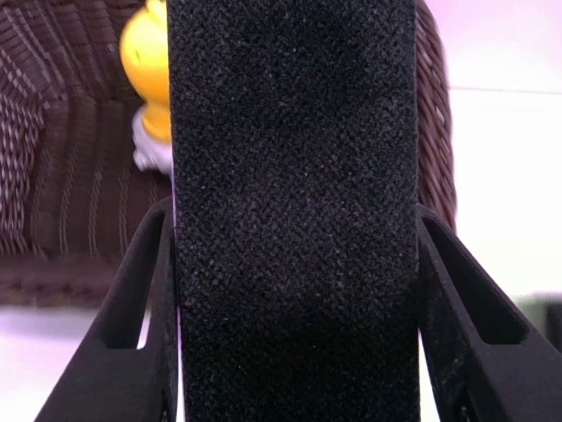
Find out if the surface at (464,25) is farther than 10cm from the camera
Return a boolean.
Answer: true
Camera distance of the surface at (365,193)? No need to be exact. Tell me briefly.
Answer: Somewhere near 10cm.
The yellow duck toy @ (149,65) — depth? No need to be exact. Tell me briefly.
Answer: Approximately 22cm.
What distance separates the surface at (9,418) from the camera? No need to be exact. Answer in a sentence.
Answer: I'd estimate 27cm.
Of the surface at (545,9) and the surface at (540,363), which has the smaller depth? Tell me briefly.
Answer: the surface at (540,363)
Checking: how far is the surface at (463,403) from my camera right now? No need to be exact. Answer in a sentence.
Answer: I'd estimate 9cm.
